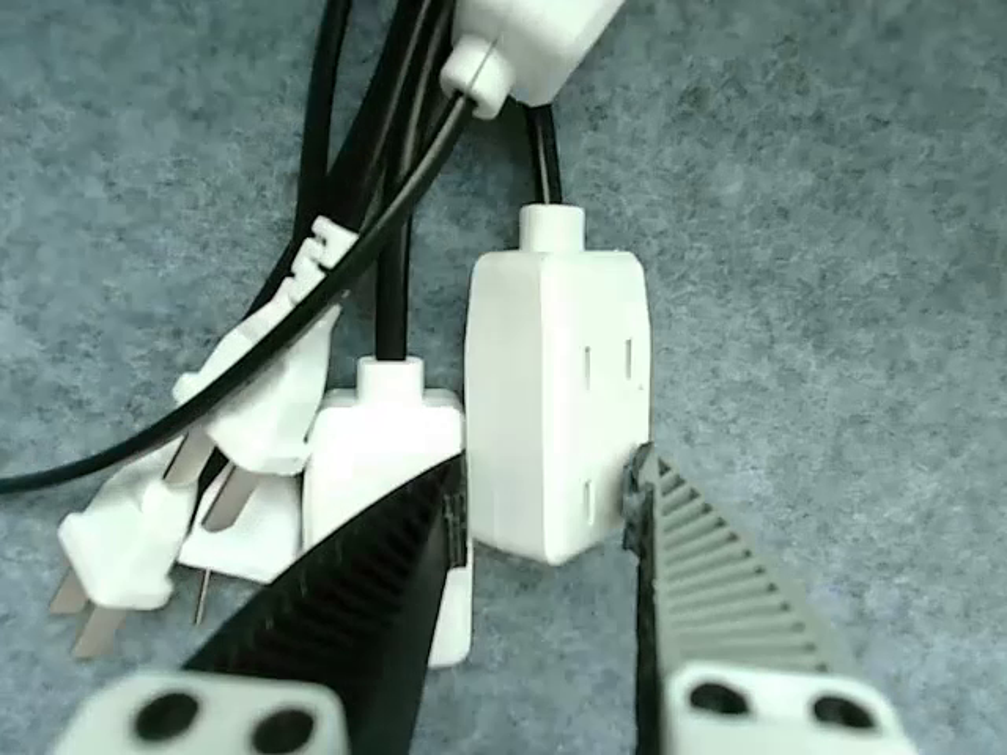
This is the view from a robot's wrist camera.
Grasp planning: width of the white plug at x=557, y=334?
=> Approximately 1.3 inches.
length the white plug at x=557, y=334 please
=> Approximately 2.2 inches.
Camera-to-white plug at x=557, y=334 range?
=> Approximately 4.2 inches.
